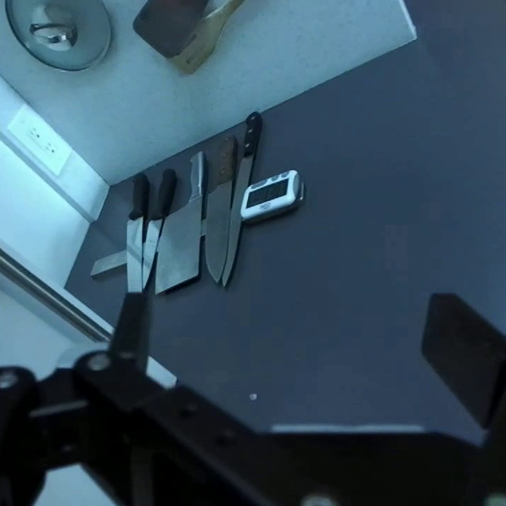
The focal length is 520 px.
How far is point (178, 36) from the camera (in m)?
0.756
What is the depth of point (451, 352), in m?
0.143
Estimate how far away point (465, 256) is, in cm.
48.4
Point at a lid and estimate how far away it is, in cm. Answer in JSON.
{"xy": [59, 27], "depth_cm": 80.5}
